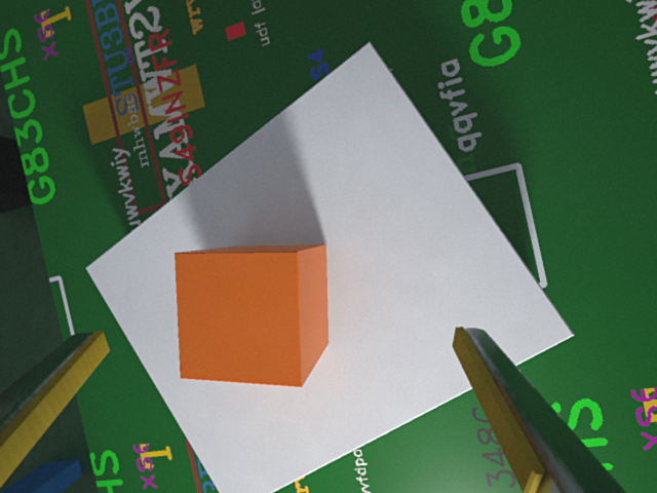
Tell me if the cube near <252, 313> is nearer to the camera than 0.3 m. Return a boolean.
True

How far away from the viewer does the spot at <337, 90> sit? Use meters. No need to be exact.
0.16 m.

